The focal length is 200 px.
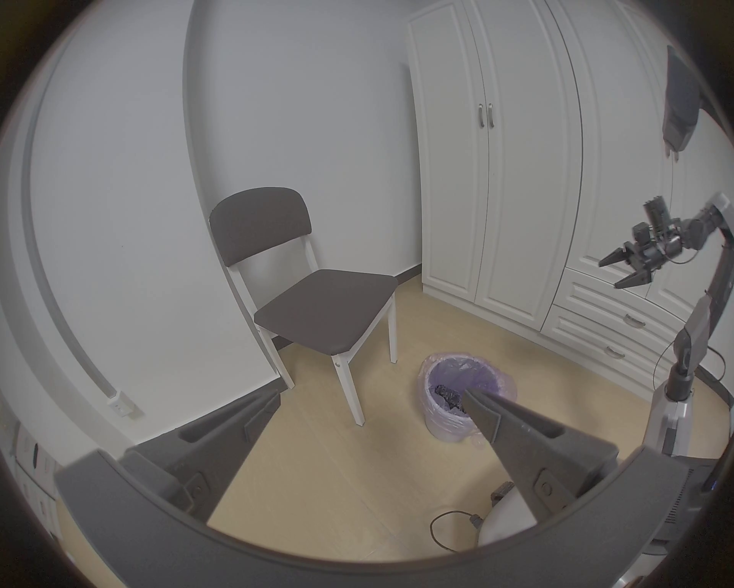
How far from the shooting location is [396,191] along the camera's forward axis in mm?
1194

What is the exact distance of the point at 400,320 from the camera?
115.9 cm

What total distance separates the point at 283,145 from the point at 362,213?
0.557m

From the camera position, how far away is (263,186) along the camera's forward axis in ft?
2.417

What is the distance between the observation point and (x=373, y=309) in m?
0.541

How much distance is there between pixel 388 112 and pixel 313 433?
5.526 feet

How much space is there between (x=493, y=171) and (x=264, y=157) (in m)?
0.999

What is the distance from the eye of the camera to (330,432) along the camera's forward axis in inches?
25.13

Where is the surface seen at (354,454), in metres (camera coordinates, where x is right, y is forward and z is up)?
(-0.037, 0.561, -0.544)

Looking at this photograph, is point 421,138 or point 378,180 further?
point 378,180

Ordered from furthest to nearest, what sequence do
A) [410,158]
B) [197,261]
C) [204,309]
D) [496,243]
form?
[410,158] → [496,243] → [204,309] → [197,261]

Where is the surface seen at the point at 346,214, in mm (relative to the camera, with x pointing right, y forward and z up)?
(-108, 1042, 439)

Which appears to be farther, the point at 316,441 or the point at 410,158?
the point at 410,158

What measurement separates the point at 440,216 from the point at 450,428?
1.003m

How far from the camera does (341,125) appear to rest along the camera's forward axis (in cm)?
82.0

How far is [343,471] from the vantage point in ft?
1.681

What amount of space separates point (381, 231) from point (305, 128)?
2.380ft

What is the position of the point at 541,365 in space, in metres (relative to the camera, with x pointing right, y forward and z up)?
(0.838, 0.722, -0.336)

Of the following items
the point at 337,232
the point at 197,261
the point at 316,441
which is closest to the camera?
the point at 197,261

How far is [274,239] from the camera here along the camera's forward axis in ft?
2.060

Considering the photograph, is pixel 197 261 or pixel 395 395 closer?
pixel 197 261

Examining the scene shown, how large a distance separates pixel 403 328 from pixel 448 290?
0.389 metres

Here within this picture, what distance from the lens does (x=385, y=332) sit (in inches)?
42.85
